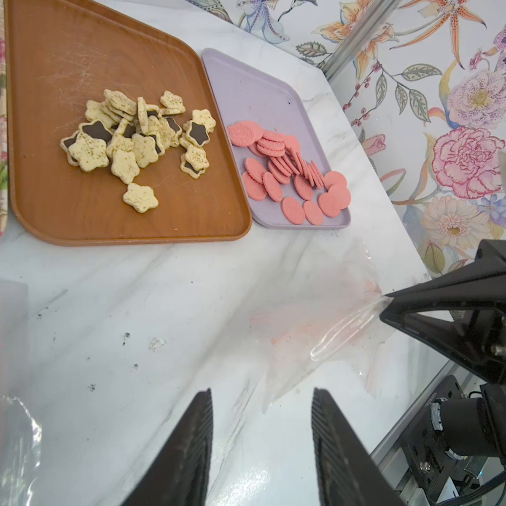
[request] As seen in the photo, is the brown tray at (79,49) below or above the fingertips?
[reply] above
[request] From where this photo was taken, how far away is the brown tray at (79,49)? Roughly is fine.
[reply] about 313 mm
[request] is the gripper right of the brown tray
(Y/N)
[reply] Y
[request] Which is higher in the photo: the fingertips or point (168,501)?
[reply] the fingertips
